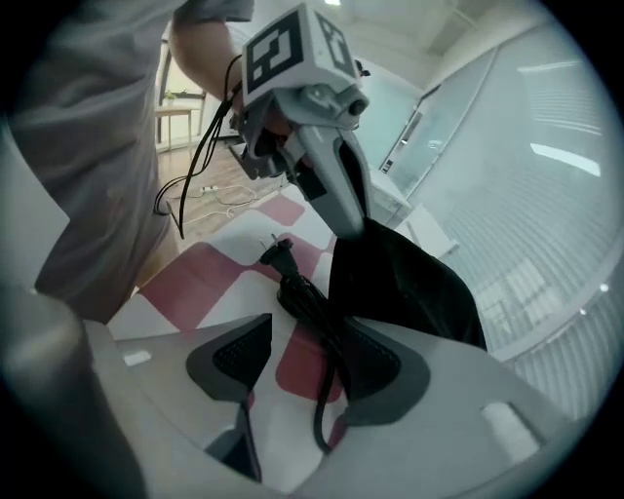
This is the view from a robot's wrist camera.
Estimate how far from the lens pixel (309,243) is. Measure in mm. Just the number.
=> 223
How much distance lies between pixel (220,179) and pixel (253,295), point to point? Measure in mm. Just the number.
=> 2034
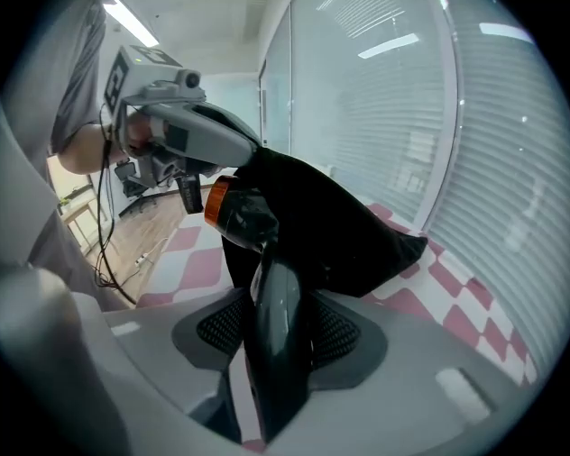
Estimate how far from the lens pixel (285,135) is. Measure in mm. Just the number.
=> 1117
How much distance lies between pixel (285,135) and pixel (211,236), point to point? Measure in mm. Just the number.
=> 1229
